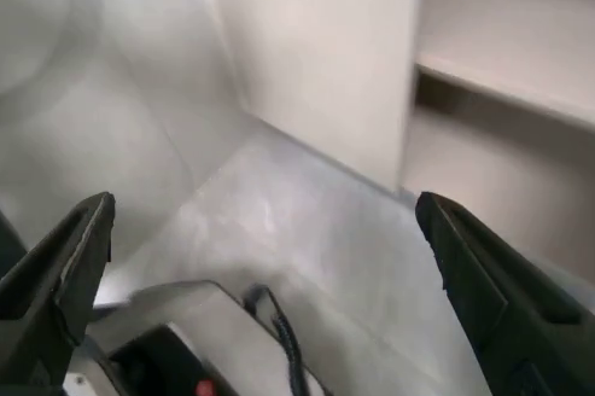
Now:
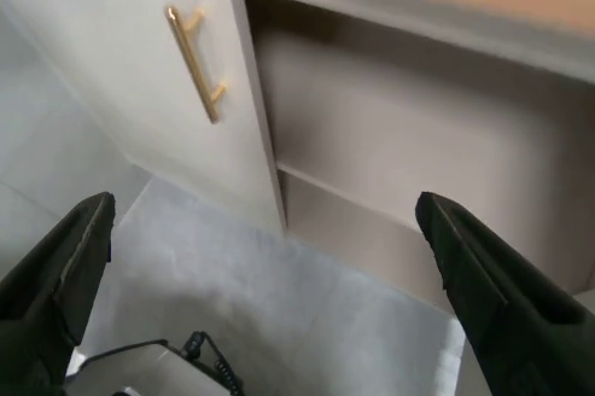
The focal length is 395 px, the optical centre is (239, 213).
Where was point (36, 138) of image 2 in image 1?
[171, 43]
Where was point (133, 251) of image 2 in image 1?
[222, 204]
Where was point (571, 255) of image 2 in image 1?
out of view
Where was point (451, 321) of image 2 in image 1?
hidden
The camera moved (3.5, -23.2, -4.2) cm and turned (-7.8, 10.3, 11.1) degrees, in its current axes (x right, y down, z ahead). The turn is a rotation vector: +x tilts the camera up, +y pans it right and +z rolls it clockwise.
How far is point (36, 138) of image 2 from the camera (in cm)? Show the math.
Match in image 1: (171, 43)
Lens distortion: small
With the camera's turn undone = (171, 43) rotated by (7.8, -10.3, -11.1) degrees = (45, -11)
Disparity in y = -11 - 138 = -149 px
Pixels from centre = -11 - 213 = -224 px
Depth = (focal length * move down - pixels from centre * move ahead) / disparity = (395 * (-23.2) - (-224) * (-4.2)) / (-149) = (-9164 - 940.8) / (-149) = -10104.8 / (-149) = 67.8 cm
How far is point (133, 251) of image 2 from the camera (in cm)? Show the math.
Match in image 1: (222, 204)
Lens distortion: small
With the camera's turn undone = (222, 204) rotated by (7.8, -10.3, -11.1) degrees = (142, 160)
Disparity in y = 160 - 251 = -91 px
Pixels from centre = 160 - 213 = -53 px
Depth = (focal length * move down - pixels from centre * move ahead) / disparity = (395 * (-23.2) - (-53) * (-4.2)) / (-91) = (-9164 - 222.6) / (-91) = -9386.6 / (-91) = 103.1 cm
